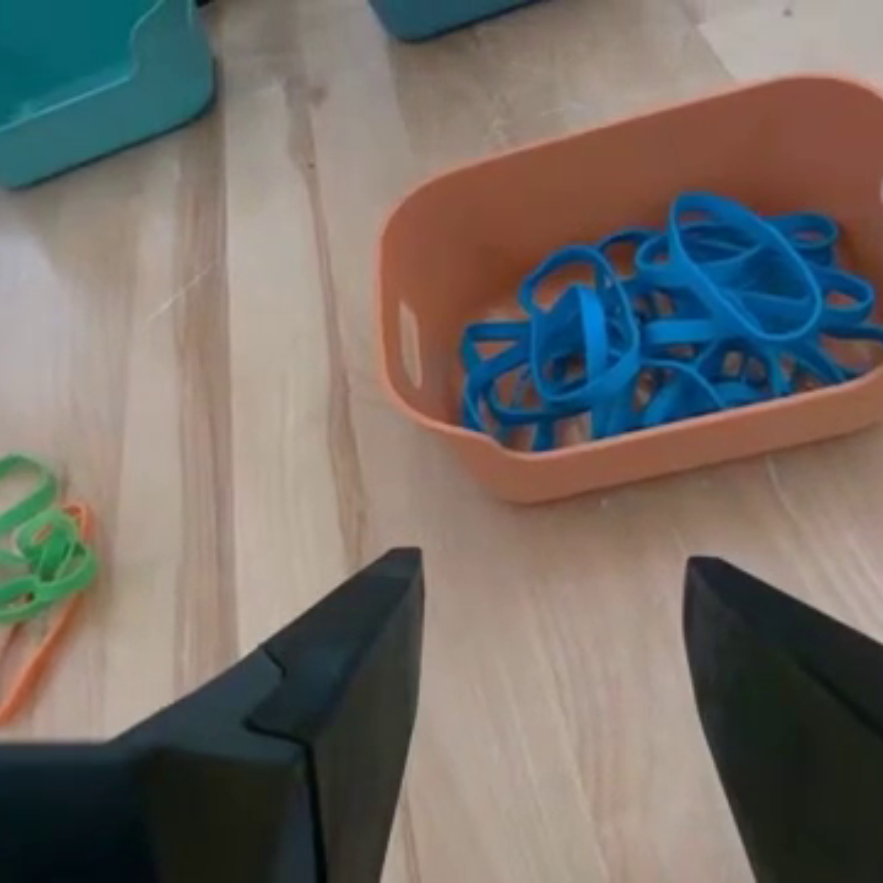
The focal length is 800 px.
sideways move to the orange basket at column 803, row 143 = Right 8.9 cm
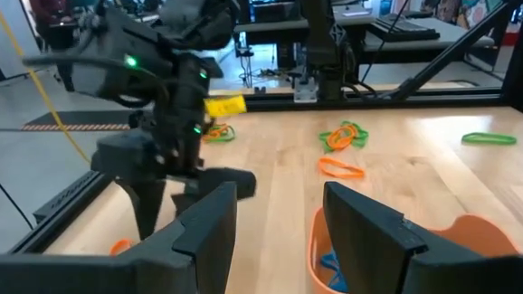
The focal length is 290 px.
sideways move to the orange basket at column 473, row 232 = Right 18.1 cm
